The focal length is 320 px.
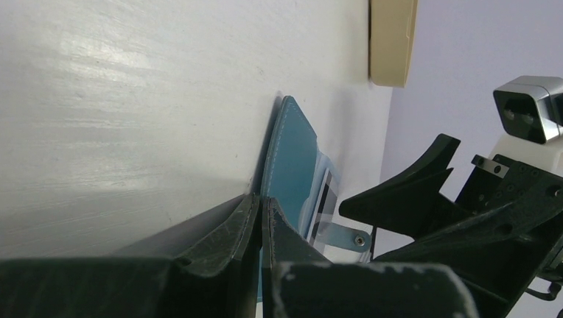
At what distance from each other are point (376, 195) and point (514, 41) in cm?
61.4

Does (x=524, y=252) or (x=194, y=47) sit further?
(x=524, y=252)

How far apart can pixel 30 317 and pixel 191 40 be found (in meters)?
0.089

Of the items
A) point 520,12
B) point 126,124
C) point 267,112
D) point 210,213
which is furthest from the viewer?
point 520,12

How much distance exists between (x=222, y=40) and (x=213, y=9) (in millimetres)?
11

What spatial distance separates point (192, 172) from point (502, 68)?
779 mm

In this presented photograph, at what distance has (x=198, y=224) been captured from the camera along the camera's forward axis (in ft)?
0.384

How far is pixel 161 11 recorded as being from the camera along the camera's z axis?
8.8cm

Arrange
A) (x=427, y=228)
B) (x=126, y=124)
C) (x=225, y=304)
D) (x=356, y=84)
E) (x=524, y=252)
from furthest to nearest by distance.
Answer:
(x=356, y=84)
(x=427, y=228)
(x=524, y=252)
(x=126, y=124)
(x=225, y=304)

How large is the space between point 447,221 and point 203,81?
24.9 cm

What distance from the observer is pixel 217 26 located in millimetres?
112

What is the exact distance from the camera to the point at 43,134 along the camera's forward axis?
64 millimetres

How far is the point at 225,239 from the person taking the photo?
9.0cm

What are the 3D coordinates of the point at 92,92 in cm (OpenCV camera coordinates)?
(-4.4, -1.5, 7.2)

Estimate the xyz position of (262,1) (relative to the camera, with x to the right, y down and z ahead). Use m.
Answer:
(-0.008, -0.068, 0.139)

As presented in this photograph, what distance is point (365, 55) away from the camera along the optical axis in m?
0.370

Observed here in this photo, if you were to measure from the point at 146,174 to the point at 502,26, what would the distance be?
817mm

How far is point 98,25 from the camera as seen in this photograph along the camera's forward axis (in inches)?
2.82

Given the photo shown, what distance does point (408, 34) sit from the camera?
35.6 centimetres

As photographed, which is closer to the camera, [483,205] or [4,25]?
[4,25]

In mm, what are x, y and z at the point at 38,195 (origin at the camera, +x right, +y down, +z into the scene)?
(-50, 8, 64)

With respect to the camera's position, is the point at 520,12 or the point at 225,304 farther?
the point at 520,12

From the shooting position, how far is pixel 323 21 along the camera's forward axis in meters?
0.219
